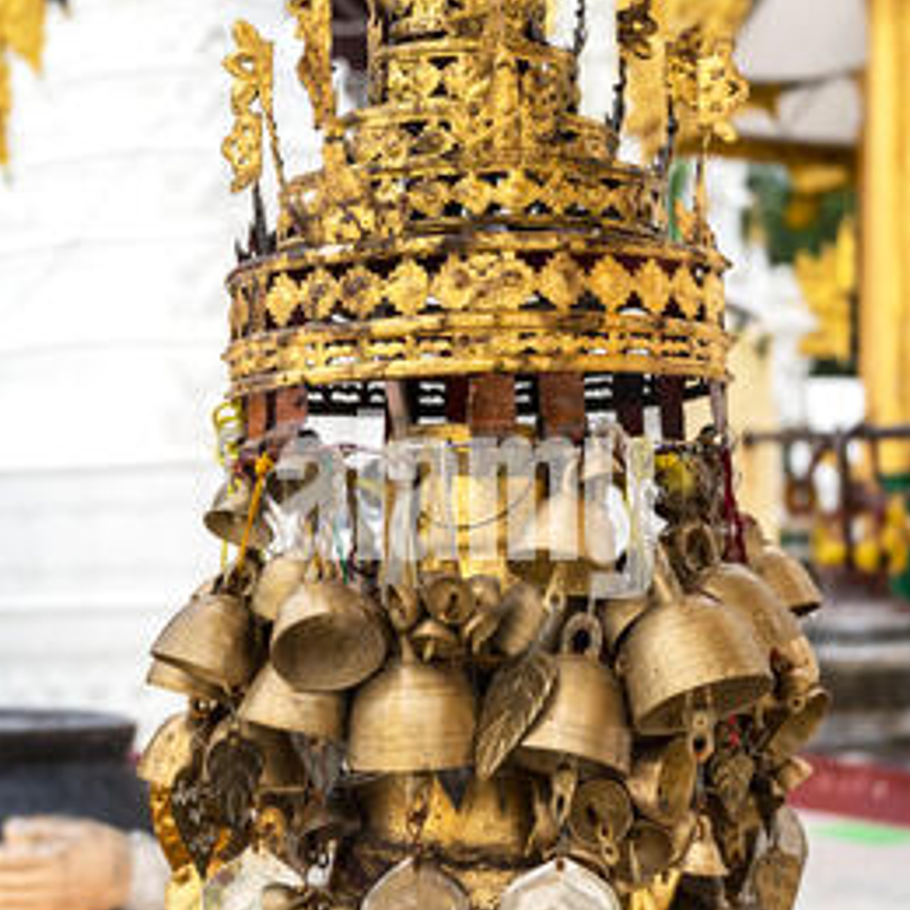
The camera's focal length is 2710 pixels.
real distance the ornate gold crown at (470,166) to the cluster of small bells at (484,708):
1.0 ft.
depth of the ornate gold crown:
4.8 ft.
